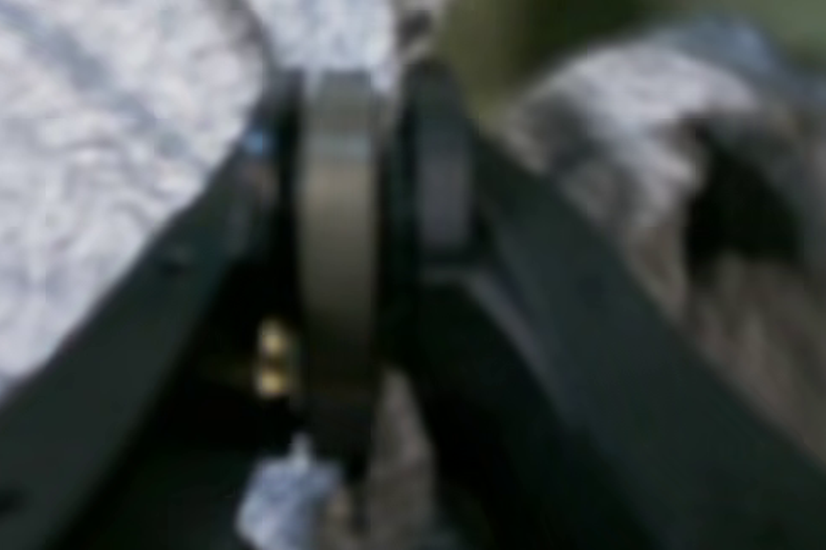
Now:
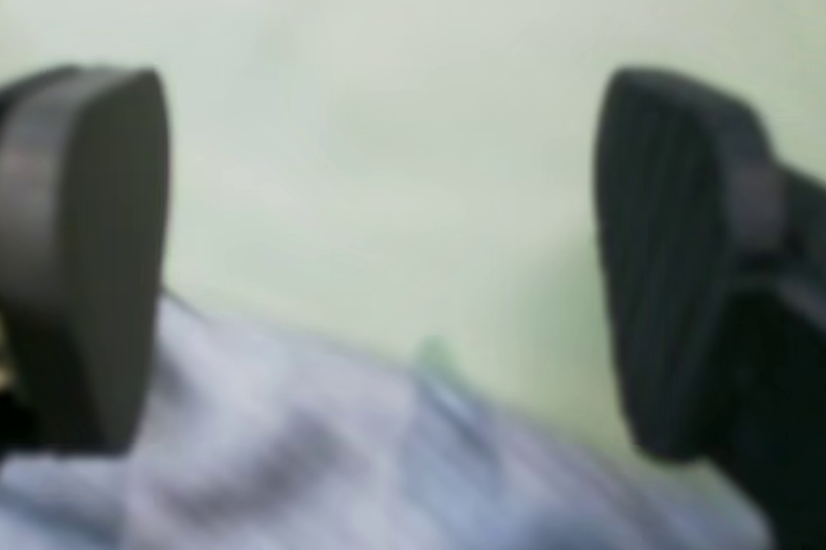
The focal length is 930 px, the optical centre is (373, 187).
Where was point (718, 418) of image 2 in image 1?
on the gripper
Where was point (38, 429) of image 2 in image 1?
on the gripper
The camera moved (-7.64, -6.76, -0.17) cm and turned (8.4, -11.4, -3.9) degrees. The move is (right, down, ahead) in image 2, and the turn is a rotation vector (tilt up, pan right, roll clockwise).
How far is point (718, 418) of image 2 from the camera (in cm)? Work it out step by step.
Same point in image 1: it moves with the camera, so can't triangulate
Estimated depth ≈ 8.4 cm
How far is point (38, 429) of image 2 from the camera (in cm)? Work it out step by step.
Same point in image 1: it moves with the camera, so can't triangulate
Estimated depth ≈ 8.8 cm
